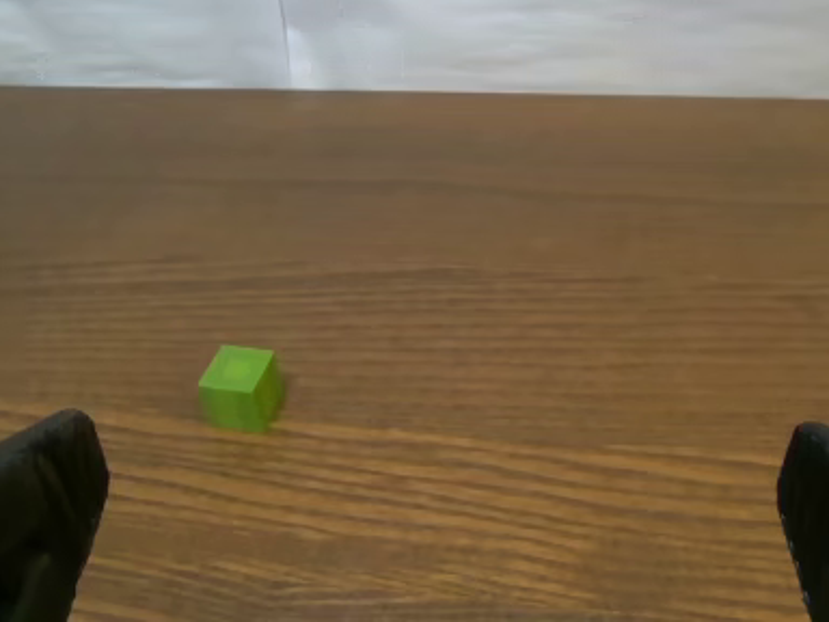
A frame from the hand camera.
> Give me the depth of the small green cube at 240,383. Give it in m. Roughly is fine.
0.31
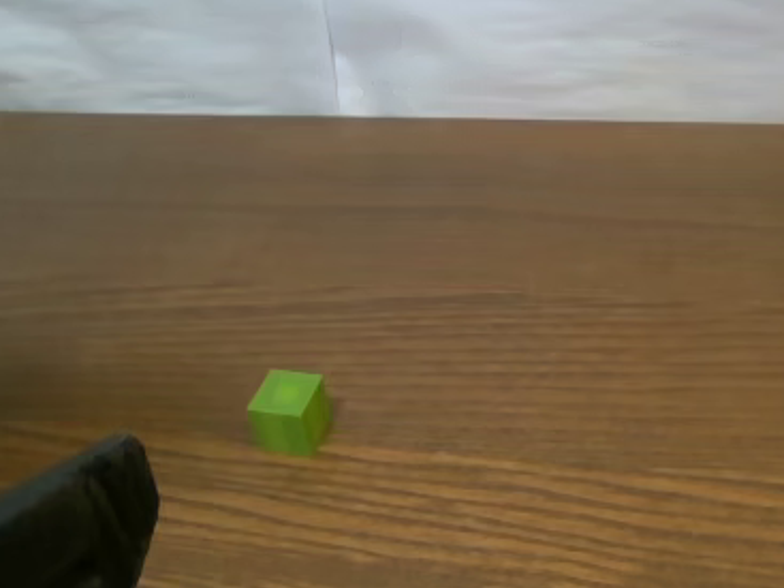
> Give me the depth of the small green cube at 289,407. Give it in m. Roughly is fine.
0.31
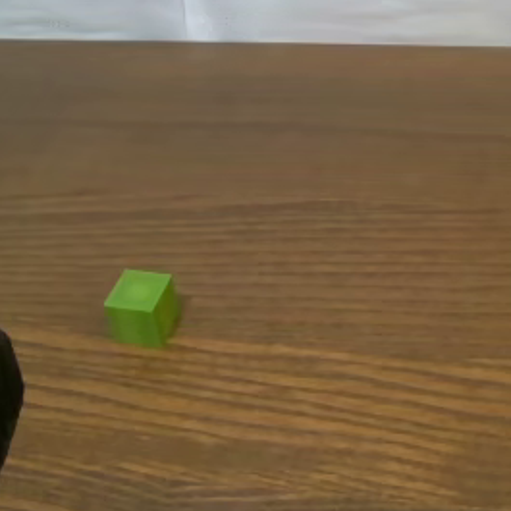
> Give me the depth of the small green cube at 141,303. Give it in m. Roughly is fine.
0.31
